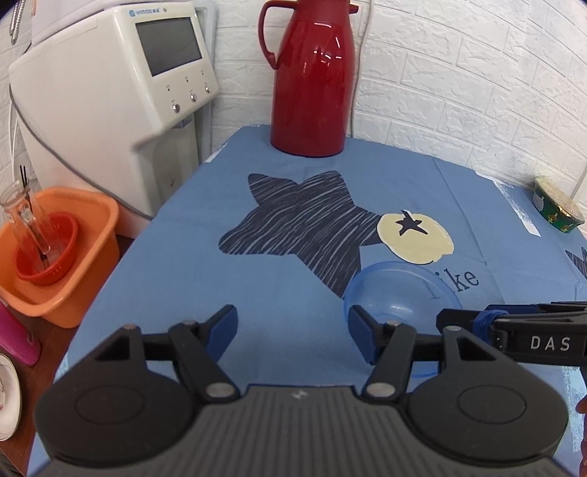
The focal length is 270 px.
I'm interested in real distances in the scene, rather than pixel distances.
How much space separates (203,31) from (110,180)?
1.093 feet

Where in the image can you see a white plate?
[9,396]

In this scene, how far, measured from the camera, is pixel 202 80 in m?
0.407

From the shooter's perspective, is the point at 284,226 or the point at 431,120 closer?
the point at 284,226

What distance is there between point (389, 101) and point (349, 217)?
299 millimetres

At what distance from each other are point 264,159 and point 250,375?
32.7 centimetres

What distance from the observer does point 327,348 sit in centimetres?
20.5

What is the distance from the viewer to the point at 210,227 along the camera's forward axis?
11.40 inches

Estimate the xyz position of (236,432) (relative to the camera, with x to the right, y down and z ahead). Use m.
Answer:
(-0.013, 0.037, 0.043)

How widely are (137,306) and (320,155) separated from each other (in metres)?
0.355

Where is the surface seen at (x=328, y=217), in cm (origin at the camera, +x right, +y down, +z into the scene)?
(3.0, -3.1, 32.3)

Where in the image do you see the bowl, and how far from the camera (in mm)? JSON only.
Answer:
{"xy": [399, 293], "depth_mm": 243}

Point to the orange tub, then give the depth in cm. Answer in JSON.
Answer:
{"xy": [91, 258], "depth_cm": 31.8}

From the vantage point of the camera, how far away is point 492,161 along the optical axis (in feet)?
1.610

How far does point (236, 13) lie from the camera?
36.9 centimetres

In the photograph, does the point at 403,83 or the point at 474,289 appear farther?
the point at 403,83

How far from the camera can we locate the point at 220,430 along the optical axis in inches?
1.69

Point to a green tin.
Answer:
[557,207]

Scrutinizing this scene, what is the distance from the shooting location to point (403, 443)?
3.9cm

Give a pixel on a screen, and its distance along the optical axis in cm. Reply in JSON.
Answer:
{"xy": [169, 46], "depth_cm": 30.8}

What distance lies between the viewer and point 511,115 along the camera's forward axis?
406 mm
